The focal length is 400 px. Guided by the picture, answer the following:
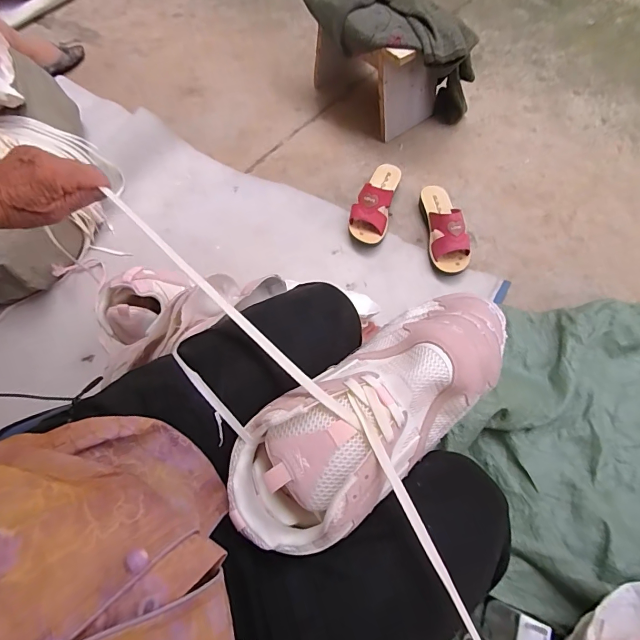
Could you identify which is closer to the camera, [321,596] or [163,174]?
[321,596]

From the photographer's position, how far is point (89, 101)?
1.123 meters

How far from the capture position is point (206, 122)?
1.096 metres

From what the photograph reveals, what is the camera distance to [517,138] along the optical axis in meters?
1.027

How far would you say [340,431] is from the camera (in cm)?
32.0

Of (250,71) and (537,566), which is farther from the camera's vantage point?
(250,71)

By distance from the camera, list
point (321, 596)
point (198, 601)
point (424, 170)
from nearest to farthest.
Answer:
point (198, 601), point (321, 596), point (424, 170)

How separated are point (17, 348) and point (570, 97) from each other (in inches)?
59.18

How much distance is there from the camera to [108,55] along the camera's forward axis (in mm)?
1274

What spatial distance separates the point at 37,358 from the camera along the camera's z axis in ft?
2.924

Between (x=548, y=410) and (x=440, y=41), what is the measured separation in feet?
2.437

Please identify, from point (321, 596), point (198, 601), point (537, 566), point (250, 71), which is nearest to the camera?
point (198, 601)

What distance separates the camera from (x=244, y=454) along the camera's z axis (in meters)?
0.343

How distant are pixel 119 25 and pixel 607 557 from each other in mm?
1837

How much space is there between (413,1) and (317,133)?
13.66 inches

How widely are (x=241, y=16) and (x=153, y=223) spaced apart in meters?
0.814

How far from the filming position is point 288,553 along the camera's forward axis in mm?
324

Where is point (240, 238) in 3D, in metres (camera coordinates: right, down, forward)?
(-0.186, -0.192, 0.952)

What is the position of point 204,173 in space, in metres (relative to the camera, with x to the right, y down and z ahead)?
(-0.288, -0.366, 1.010)

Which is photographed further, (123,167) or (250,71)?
(250,71)

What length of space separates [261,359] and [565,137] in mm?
1062

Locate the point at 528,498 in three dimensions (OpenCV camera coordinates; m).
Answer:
(0.341, 0.292, 0.662)

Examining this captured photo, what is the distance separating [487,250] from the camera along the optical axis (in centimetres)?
89.5
